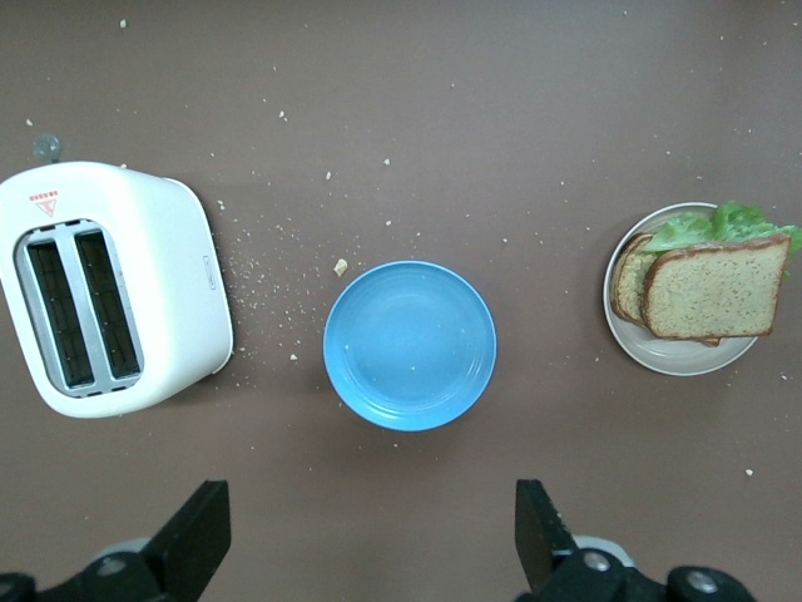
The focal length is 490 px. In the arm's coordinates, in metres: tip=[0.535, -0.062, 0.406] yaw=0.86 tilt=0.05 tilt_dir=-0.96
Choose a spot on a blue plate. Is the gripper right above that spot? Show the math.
Blue plate: pixel (410, 332)
Where the gripper would land: (401, 310)
Gap right in the picture: about 0.010 m
Gap up in the picture: about -0.027 m
Picture right, in the arm's axes = (cos(yaw), sin(yaw)) = (cos(0.86), sin(0.86)) = (0.652, 0.758)
Picture up, in the arm's axes = (-sin(yaw), cos(yaw)) = (-0.758, 0.652)
Move = gap right * picture right + gap up * picture up = 0.010 * (0.652, 0.758) + (-0.027) * (-0.758, 0.652) = (0.027, -0.010) m
Target = tip + move = (0.535, -0.062) + (0.027, -0.010) = (0.562, -0.072) m
Distance to move = sqrt(0.027^2 + (-0.010)^2) = 0.029 m
Lined up (within 0.02 m)? 0.029 >= 0.02, so no
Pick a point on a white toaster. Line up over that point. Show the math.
White toaster: pixel (109, 269)
Where the gripper would land: (401, 310)
Gap right in the picture: about -0.253 m
Gap up in the picture: about 0.062 m
Picture right, in the arm's axes = (cos(yaw), sin(yaw)) = (cos(0.86), sin(0.86)) = (0.652, 0.758)
Picture up, in the arm's axes = (-sin(yaw), cos(yaw)) = (-0.758, 0.652)
Move = gap right * picture right + gap up * picture up = -0.253 * (0.652, 0.758) + 0.062 * (-0.758, 0.652) = (-0.212, -0.151) m
Target = tip + move = (0.535, -0.062) + (-0.212, -0.151) = (0.323, -0.213) m
Distance to move = sqrt((-0.212)^2 + (-0.151)^2) = 0.260 m
Already lined up (within 0.02 m)? 0.260 >= 0.02, so no
